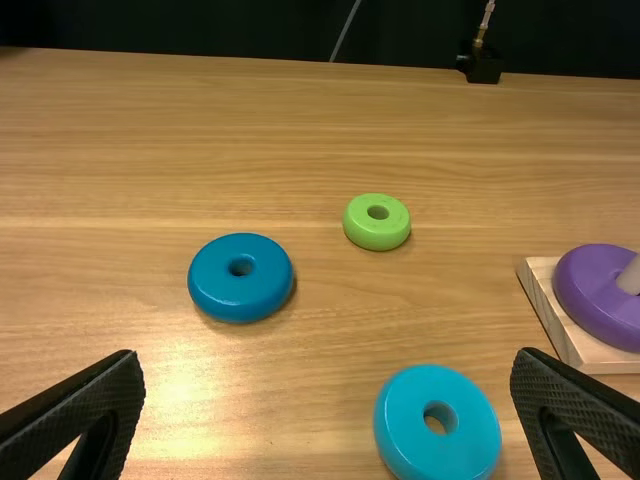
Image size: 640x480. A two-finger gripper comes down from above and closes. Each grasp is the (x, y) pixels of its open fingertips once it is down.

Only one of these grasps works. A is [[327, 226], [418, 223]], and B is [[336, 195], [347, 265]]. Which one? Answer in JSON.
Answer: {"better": "A", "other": "slips"}

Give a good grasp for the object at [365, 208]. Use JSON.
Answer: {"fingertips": [[330, 218], [421, 238]]}

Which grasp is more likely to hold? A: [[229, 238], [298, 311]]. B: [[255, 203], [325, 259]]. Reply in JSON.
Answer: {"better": "A", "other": "misses"}

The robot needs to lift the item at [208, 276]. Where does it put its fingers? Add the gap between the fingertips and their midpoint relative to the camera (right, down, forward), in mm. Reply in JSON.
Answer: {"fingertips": [[172, 292], [306, 275]], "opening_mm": 88, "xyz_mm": [-54, 30, 258]}

